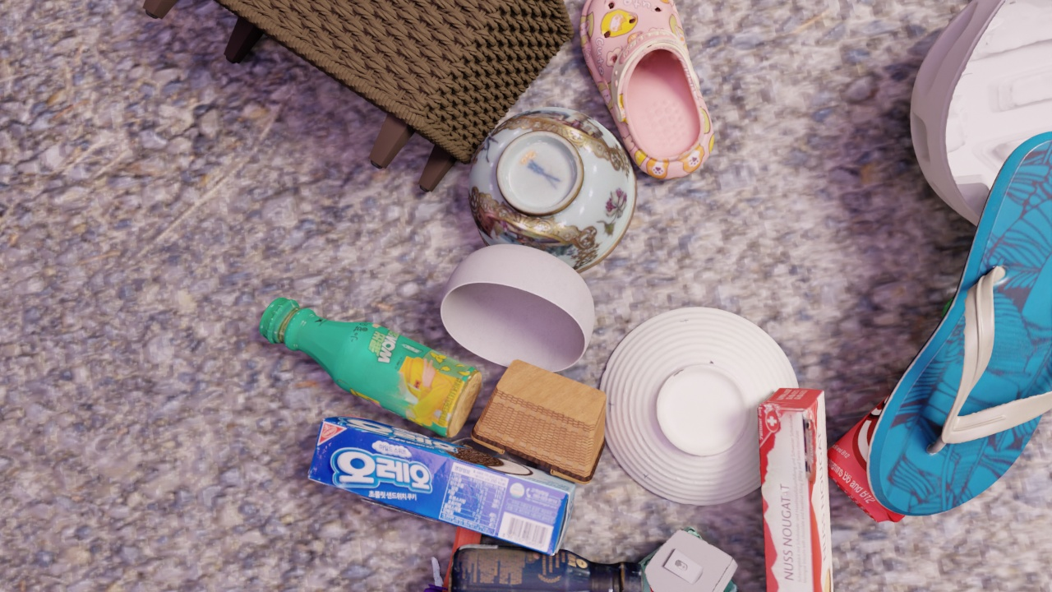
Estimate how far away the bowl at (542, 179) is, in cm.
66.9
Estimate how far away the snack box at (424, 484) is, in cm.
65.2
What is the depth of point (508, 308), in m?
0.62
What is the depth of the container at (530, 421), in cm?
65.9
